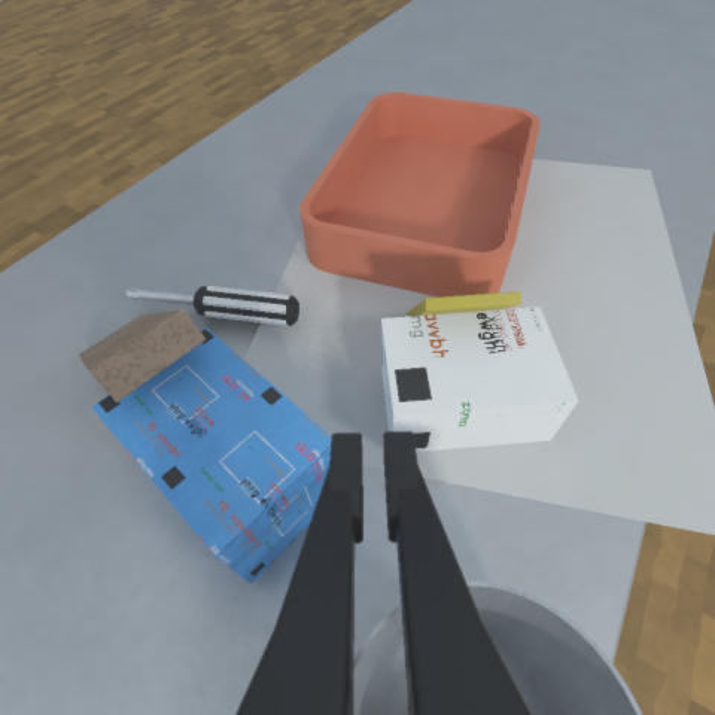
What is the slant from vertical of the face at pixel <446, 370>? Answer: Approximately 90 degrees
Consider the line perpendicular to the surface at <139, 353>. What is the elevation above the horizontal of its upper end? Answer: Approximately 38 degrees
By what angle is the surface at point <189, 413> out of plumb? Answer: Approximately 90 degrees
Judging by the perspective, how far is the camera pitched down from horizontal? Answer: Approximately 54 degrees
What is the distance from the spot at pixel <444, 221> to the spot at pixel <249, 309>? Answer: Approximately 20 cm
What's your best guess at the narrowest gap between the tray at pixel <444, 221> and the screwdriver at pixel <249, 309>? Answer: Approximately 5 cm
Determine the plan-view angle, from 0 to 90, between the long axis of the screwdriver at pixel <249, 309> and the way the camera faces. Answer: Approximately 77 degrees
